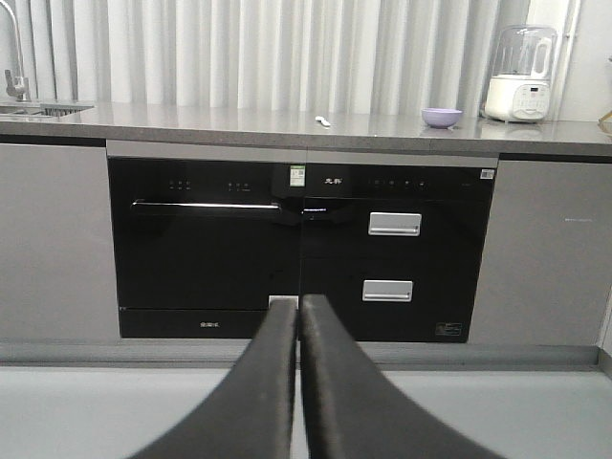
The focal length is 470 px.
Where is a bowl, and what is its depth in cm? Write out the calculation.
Position in the image: (443, 117)
Opposite edges: (423, 118), (459, 118)
Apparent size = 459 - 423 = 36 px
True size ≈ 11.7 cm
Distance from the camera = focal length × true size / apparent size = 470 × 11.7 / 36 = 152.8 cm
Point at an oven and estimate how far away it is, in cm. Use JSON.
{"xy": [206, 250], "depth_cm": 150.5}
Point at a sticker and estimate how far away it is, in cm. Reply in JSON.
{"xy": [297, 176], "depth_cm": 144.7}
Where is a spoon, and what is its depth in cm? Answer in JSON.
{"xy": [323, 120], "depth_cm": 163.6}
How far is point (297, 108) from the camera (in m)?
2.016
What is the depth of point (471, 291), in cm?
160.0
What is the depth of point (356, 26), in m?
1.949
